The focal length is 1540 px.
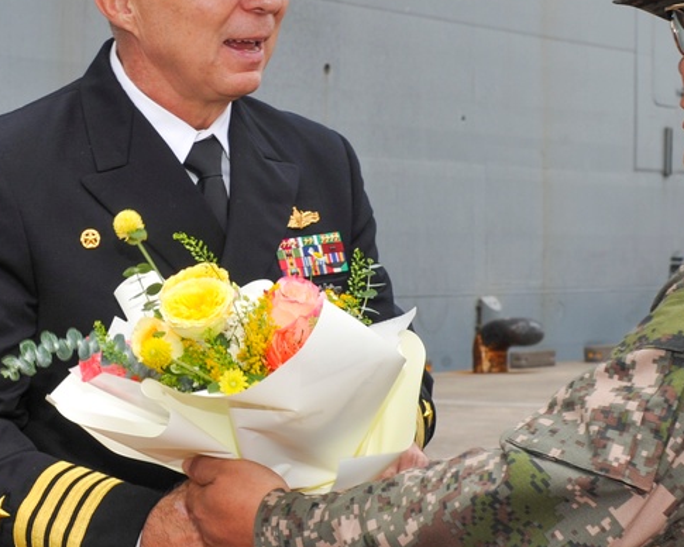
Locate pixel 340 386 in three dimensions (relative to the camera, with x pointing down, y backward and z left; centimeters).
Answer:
(15, -199, 0)

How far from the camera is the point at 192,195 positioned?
7.78 ft

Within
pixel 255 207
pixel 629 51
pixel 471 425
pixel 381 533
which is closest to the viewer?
pixel 381 533

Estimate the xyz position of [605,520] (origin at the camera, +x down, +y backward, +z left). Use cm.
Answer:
(25, -155, -27)

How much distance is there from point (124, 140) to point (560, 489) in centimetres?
107

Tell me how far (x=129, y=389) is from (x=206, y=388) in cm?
11

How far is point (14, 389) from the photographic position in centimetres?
216

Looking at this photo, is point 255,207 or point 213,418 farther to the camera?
point 255,207

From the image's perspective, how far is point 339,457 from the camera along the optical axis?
6.80ft

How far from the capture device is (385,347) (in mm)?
2026

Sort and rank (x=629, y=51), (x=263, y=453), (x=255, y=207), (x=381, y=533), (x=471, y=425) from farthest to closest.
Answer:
(x=629, y=51) → (x=471, y=425) → (x=255, y=207) → (x=263, y=453) → (x=381, y=533)

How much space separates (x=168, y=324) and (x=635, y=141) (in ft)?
63.5

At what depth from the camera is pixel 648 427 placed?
4.95 feet

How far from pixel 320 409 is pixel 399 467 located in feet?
0.80

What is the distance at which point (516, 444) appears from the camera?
1592mm

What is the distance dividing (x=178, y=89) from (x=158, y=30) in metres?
0.10

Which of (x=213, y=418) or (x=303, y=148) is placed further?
(x=303, y=148)

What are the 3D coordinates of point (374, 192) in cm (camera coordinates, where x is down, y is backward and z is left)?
(-88, -1682, -35)

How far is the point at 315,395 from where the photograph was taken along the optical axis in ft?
6.44

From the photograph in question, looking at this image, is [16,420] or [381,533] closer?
[381,533]

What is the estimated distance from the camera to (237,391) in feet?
6.28

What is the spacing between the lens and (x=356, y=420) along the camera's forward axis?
2.06m

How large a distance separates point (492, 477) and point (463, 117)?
54.5ft
